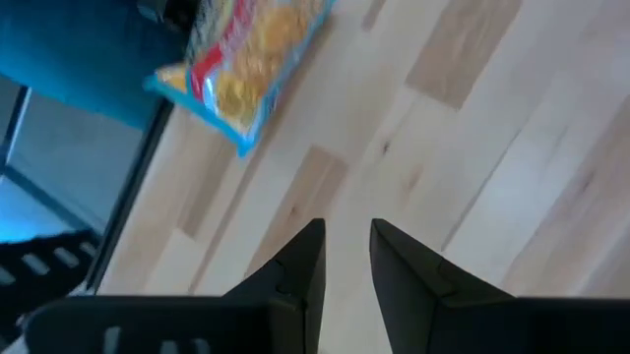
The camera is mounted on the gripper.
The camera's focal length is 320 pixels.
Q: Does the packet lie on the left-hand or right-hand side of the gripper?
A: Left.
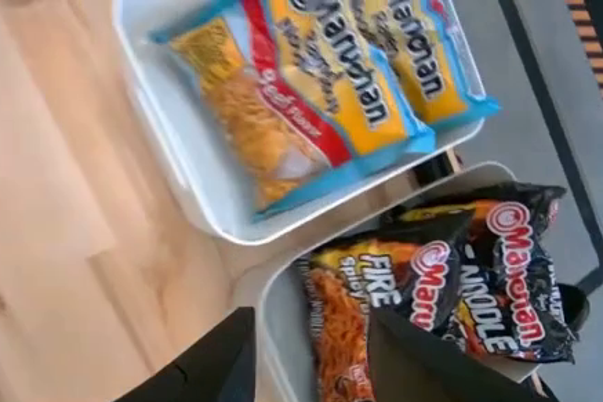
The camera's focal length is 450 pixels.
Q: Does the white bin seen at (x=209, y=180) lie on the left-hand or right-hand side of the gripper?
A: Left.
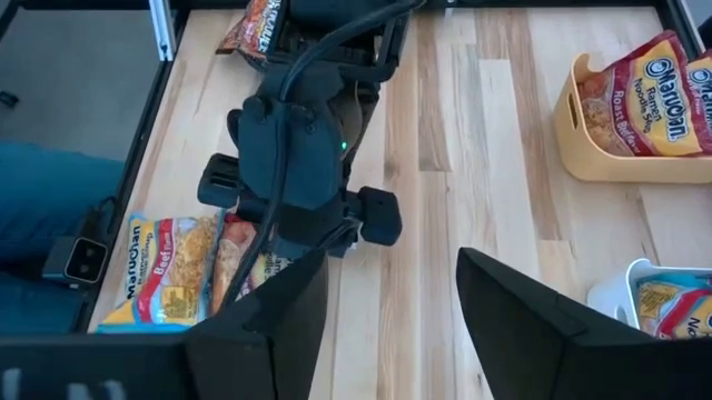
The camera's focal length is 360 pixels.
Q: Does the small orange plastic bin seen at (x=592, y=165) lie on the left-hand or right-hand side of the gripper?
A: Right.
